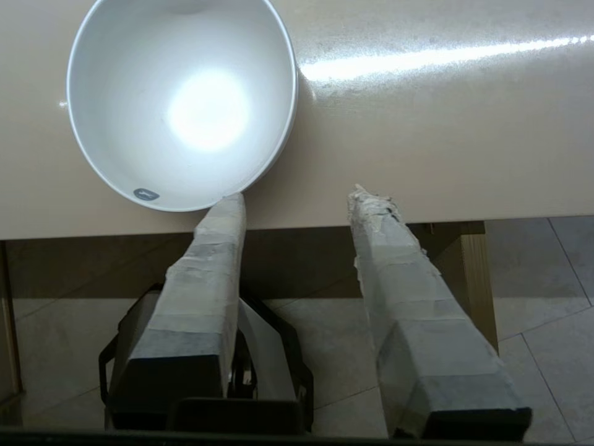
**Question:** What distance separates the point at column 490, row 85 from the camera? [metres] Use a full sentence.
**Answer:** The depth of the point at column 490, row 85 is 0.220 metres.

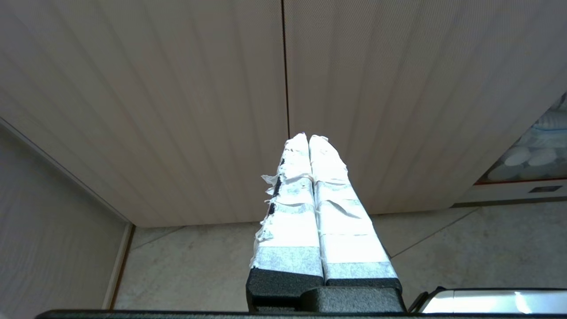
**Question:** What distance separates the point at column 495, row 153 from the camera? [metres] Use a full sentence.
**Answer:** The depth of the point at column 495, row 153 is 0.550 metres.

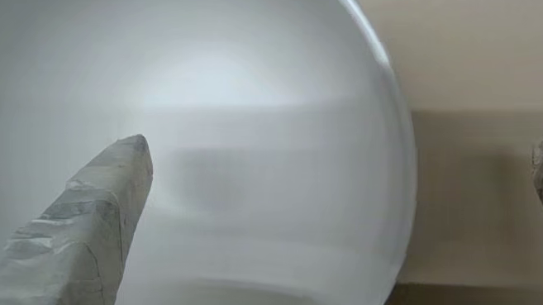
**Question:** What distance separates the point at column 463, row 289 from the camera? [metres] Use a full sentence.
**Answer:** The depth of the point at column 463, row 289 is 0.164 metres.

